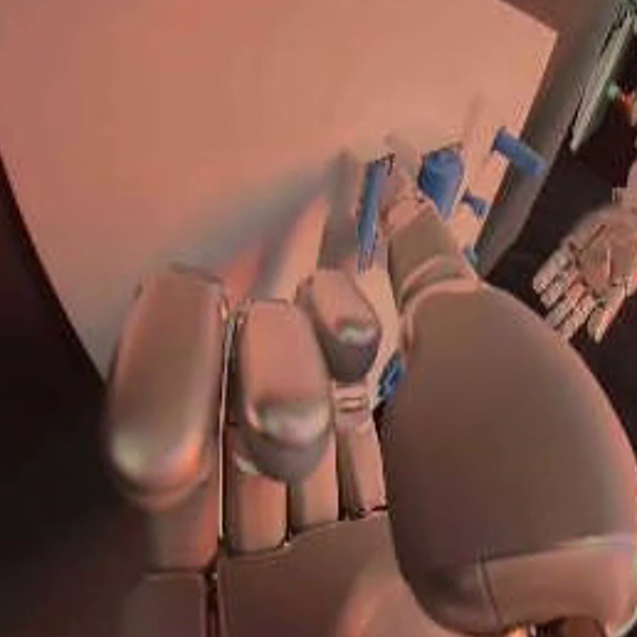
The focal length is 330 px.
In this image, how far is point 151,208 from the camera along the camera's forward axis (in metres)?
0.094

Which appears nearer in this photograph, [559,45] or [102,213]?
[102,213]

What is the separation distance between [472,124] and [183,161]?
0.200m

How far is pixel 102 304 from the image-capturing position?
0.097 metres

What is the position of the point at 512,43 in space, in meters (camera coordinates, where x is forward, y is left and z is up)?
(0.184, -0.134, 0.166)

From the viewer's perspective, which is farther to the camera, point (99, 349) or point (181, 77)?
point (99, 349)

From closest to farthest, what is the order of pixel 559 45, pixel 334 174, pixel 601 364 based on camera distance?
pixel 334 174 → pixel 559 45 → pixel 601 364

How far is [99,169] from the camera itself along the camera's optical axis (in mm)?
77

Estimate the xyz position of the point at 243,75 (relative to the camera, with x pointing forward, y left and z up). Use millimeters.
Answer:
(91, 25, 58)

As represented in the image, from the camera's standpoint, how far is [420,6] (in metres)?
0.118

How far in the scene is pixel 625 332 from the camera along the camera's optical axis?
1009 millimetres

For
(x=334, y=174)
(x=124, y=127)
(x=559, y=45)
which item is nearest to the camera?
(x=124, y=127)

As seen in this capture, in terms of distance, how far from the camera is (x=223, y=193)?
11.0 cm

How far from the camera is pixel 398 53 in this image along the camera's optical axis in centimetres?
12.7

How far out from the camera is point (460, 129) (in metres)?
0.197

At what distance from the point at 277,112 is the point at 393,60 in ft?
0.200

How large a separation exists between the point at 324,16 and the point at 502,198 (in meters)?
0.393

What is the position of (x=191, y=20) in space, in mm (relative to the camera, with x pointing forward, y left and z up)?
(73, 36, 61)

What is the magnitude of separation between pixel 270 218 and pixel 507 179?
0.362 metres

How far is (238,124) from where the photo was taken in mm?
100

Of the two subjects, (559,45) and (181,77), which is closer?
(181,77)

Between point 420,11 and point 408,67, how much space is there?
0.074ft

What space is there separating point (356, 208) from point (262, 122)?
7.3 centimetres
